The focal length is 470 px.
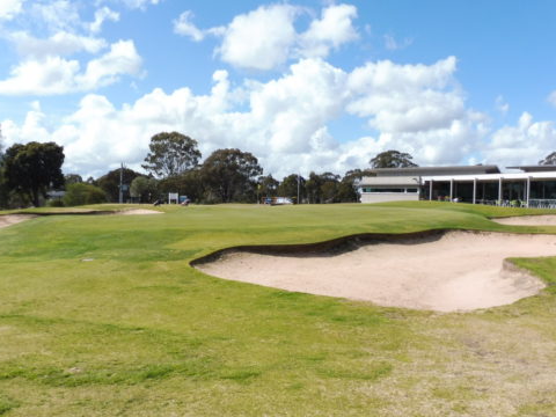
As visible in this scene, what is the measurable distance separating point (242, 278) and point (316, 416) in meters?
9.16

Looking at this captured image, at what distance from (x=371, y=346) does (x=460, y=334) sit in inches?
65.5

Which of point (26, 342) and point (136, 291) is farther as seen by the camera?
point (136, 291)

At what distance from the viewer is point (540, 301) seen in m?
9.40

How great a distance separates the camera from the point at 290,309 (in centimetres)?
884

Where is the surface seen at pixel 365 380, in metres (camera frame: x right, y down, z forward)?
(0.97, 1.91, 5.26)

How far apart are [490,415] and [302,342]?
293 centimetres

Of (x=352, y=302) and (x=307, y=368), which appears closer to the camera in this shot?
(x=307, y=368)

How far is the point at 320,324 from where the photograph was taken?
7.82 m

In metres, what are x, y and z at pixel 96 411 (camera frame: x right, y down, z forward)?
(-1.72, 1.93, 4.49)

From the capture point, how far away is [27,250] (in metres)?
17.0

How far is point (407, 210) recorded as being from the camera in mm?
34812

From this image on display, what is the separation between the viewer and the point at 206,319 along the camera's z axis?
817cm

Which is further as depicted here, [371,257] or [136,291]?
[371,257]

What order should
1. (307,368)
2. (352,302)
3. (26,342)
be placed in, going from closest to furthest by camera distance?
(307,368)
(26,342)
(352,302)

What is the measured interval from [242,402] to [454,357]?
3018 millimetres

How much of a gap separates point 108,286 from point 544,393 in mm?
8844

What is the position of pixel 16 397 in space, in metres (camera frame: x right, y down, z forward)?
(-2.63, 1.91, 4.78)

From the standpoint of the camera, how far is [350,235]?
18.8 metres

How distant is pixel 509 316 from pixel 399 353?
3303 millimetres

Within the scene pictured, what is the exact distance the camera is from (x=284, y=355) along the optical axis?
6179 mm

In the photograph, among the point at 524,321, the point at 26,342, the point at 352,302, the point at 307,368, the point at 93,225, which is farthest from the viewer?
the point at 93,225

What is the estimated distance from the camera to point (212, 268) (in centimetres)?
1416
